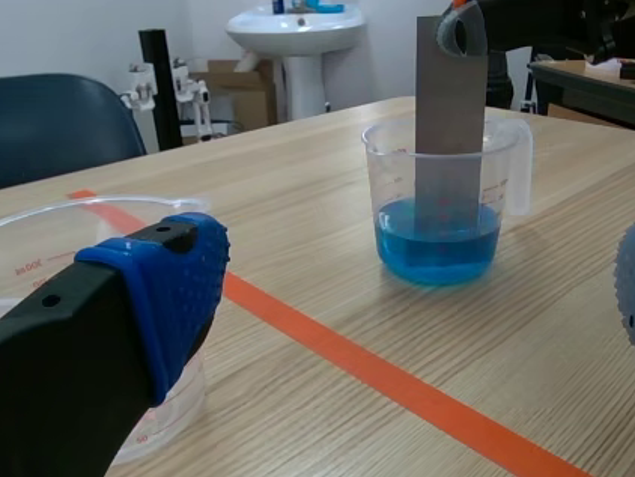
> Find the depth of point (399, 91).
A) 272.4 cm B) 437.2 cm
A) 272.4 cm
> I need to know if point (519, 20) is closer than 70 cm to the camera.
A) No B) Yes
B) Yes
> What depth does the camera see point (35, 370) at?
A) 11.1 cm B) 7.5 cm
B) 7.5 cm
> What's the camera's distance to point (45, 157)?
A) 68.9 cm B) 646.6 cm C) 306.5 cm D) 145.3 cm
A) 68.9 cm
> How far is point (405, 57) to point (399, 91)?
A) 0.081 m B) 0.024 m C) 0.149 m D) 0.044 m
C) 0.149 m
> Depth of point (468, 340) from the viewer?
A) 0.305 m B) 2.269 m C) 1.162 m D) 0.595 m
A) 0.305 m
